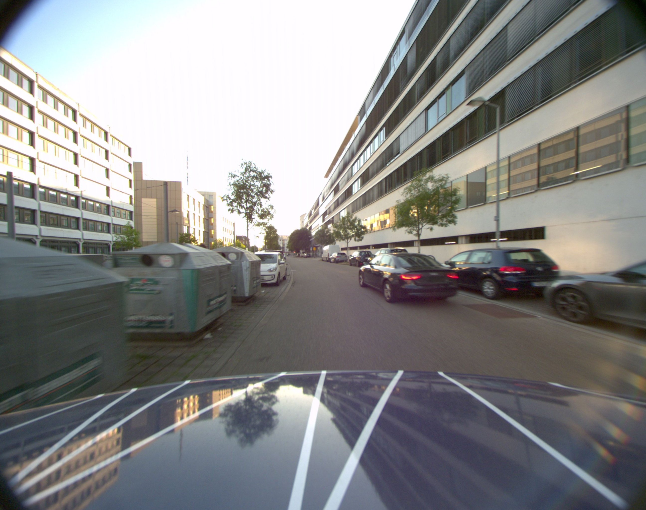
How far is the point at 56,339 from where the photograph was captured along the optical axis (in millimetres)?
1619

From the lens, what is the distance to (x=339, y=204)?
48.0m

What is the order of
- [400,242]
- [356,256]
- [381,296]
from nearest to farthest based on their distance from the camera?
[381,296], [356,256], [400,242]

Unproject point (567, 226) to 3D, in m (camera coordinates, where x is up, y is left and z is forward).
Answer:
(1.28, -10.19, 9.48)

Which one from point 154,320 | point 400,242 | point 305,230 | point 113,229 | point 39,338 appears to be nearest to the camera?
point 39,338

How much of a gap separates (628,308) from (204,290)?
21.9ft

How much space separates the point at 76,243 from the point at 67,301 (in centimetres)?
4714

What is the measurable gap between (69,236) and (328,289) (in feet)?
140

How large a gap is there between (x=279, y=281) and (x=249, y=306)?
345 centimetres

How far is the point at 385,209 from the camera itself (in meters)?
26.3

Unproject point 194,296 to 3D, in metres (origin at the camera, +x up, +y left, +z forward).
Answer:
(-0.59, 1.98, 3.45)

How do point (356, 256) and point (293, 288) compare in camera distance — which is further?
point (356, 256)

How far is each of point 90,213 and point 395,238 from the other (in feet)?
150

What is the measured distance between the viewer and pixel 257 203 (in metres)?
11.9

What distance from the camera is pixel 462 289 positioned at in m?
5.00

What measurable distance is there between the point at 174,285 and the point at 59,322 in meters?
1.69

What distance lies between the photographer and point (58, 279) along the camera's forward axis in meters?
1.84

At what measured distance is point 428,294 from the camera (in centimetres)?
504

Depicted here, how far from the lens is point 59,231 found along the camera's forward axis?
3057 cm

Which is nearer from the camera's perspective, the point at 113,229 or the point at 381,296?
the point at 381,296

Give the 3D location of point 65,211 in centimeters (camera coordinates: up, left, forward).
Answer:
(632, 3585, 3143)

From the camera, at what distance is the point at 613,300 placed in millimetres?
3640

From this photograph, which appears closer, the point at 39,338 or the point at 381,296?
the point at 39,338
